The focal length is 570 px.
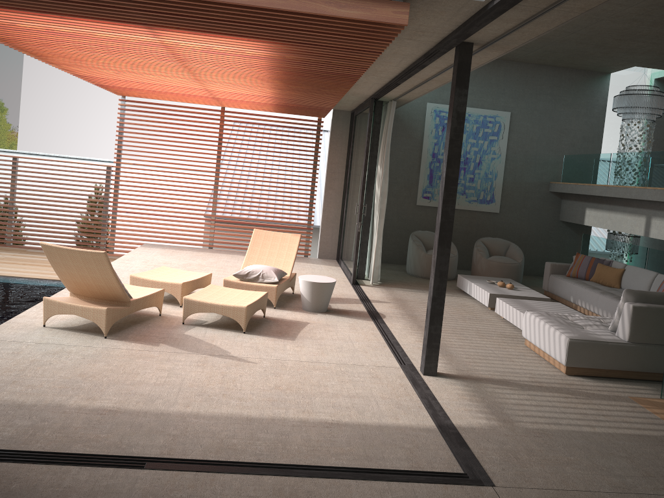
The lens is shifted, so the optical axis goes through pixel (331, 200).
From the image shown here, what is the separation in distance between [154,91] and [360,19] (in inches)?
254

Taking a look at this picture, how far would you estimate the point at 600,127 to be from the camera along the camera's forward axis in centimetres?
1178

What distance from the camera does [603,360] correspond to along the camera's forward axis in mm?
5466

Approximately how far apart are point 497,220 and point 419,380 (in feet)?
24.0

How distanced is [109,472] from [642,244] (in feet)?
37.6

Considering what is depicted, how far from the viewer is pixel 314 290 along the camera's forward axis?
697 centimetres

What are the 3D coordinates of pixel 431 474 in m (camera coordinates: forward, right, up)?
(3.38, 0.59, -1.61)

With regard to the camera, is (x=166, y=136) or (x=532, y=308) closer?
(x=532, y=308)

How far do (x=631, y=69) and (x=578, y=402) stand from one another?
30.2ft

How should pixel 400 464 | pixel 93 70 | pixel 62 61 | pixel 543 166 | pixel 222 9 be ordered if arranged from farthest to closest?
pixel 543 166 → pixel 93 70 → pixel 62 61 → pixel 222 9 → pixel 400 464

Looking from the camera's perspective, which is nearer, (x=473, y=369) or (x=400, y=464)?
(x=400, y=464)

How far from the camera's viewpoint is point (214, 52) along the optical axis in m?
5.63

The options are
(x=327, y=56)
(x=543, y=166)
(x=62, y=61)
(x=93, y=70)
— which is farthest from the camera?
(x=543, y=166)

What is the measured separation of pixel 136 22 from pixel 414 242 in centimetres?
686

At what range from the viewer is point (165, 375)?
4.54 m

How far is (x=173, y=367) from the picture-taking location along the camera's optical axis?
186 inches

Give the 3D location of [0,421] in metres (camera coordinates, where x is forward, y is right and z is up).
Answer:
(3.54, -2.05, -1.36)

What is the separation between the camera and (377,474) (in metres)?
3.30

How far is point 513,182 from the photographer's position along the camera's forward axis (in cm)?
1169

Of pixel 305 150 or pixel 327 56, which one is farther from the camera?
pixel 305 150

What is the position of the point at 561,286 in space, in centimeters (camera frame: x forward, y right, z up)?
(909, 364, -136)

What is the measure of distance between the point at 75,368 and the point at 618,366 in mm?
4864

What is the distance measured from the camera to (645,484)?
352cm
